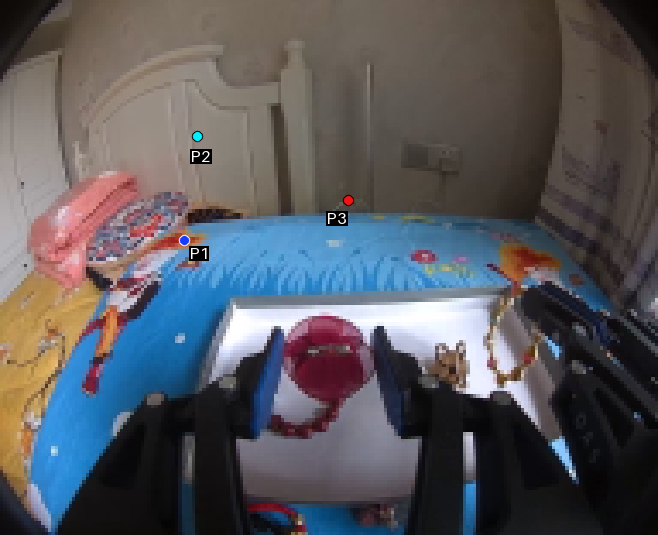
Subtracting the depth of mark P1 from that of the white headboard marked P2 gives 32.2 centimeters.
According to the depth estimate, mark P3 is 77.7 centimeters from the camera.
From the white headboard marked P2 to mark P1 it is 56.2 centimeters.
